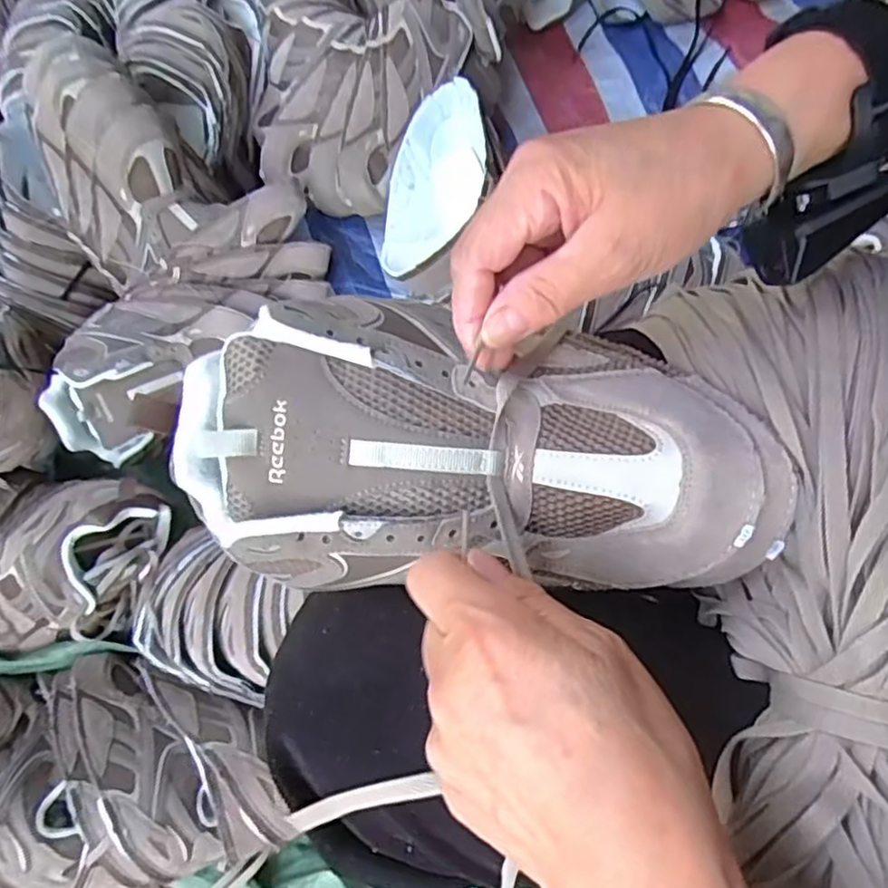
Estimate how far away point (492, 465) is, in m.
0.259
